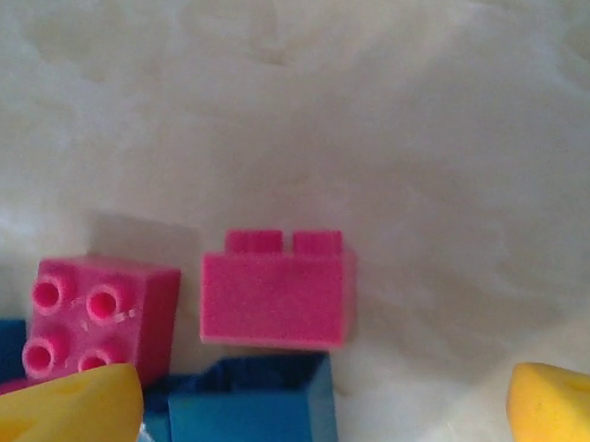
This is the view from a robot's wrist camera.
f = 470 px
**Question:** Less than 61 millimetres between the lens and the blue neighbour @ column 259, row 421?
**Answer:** No

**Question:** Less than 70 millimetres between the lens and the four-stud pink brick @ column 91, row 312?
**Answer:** No

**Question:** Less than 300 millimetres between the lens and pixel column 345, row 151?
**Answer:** Yes

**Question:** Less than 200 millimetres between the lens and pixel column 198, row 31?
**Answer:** Yes

